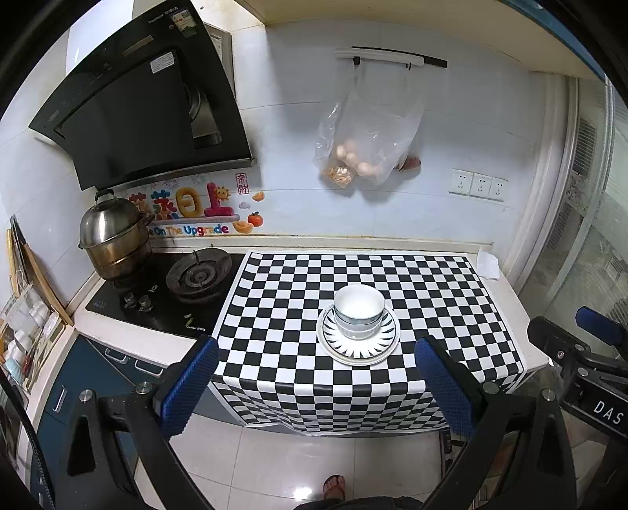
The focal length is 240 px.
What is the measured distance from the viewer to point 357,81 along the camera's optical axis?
0.530 metres

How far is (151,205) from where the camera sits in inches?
34.23

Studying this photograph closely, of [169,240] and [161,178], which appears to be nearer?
[161,178]

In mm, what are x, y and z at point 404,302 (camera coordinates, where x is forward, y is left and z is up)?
(689, -267, -110)

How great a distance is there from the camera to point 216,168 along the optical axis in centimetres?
67.7

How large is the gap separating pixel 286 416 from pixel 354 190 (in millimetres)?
751

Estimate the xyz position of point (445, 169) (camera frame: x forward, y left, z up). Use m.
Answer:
(0.693, -0.447, 0.332)

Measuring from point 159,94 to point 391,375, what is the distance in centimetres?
92.3

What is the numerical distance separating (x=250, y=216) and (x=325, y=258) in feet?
1.080

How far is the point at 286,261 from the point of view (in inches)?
34.17

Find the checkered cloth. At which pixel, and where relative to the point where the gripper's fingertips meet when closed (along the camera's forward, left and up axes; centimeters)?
(432,290), offset (58.9, -38.2, -4.6)

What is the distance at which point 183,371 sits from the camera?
0.082 m

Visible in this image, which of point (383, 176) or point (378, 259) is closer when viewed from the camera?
point (383, 176)

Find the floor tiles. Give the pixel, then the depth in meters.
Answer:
(283, 467), 0.870 meters

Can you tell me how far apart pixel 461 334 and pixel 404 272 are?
0.307 metres

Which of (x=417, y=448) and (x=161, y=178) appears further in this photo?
(x=417, y=448)

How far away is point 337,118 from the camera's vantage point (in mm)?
569

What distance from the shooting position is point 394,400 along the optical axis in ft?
1.633

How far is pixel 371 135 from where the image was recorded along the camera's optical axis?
23.81 inches

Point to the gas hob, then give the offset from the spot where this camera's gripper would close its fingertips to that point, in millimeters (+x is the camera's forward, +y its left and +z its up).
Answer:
[196,275], offset (654, 424, 3)

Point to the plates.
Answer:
[355, 347]
